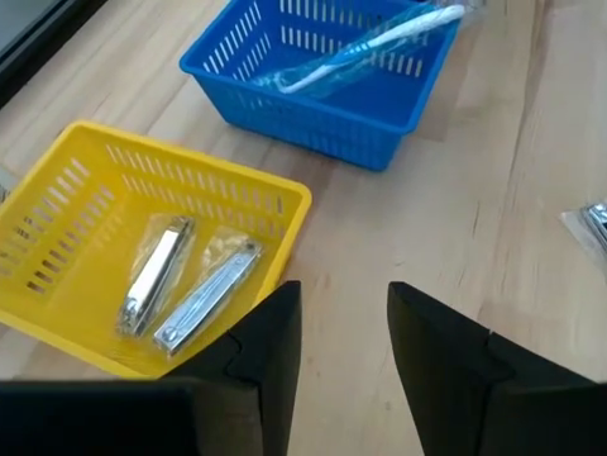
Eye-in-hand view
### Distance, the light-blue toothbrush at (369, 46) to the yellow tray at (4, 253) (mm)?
250 mm

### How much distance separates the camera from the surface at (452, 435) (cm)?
6.9 cm

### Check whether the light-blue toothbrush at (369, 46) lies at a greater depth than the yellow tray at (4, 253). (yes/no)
yes

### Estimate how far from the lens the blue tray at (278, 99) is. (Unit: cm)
24.3 cm

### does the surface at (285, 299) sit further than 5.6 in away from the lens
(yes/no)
no

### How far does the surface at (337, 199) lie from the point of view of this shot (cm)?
27.0 cm

